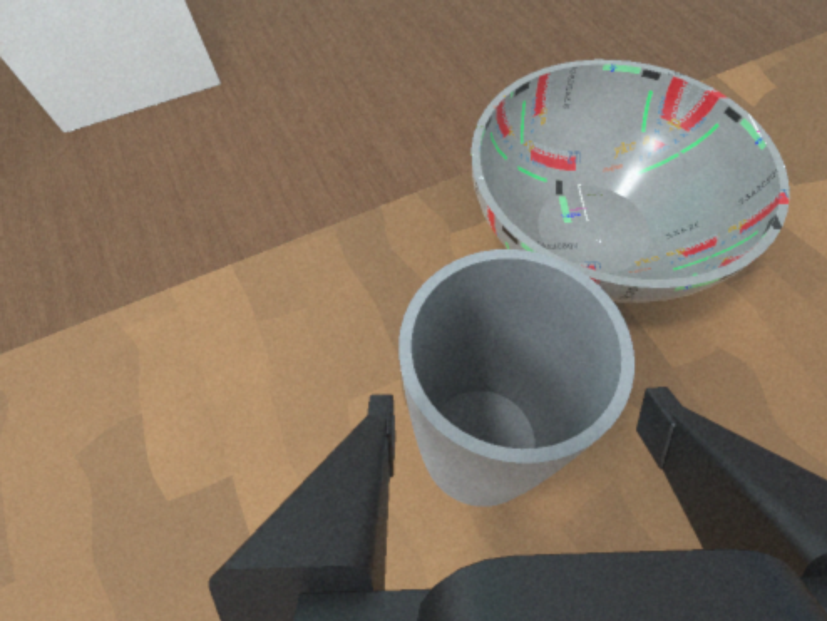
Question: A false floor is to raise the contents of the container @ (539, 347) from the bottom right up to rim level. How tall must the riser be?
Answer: 5 inches

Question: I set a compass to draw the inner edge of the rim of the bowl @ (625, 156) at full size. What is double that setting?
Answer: 7 inches

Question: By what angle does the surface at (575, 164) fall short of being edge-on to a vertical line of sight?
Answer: 53 degrees

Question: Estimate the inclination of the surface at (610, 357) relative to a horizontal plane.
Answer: 90 degrees

